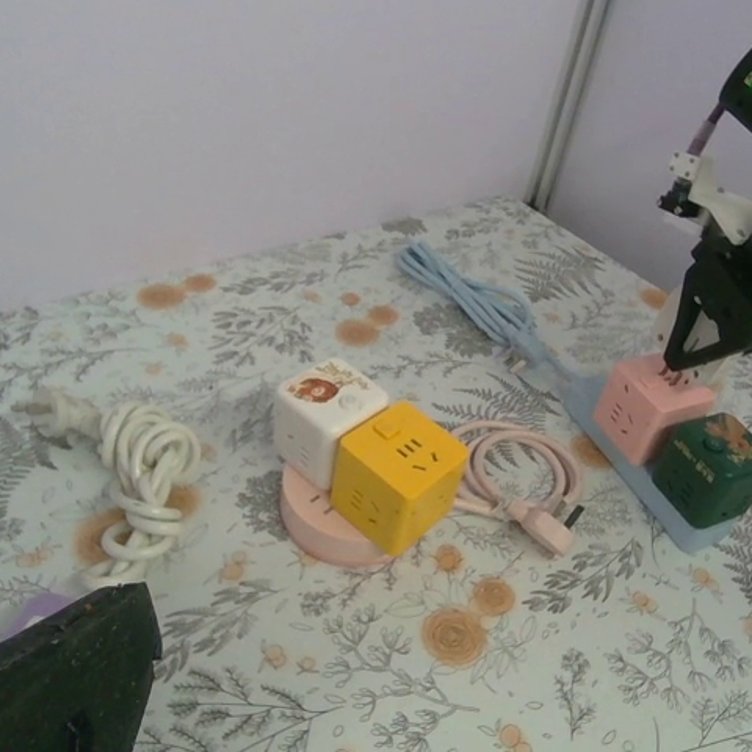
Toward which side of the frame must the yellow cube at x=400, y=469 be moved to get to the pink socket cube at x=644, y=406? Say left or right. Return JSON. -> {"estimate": "right"}
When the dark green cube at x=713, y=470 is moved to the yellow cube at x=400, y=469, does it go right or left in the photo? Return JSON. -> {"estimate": "left"}
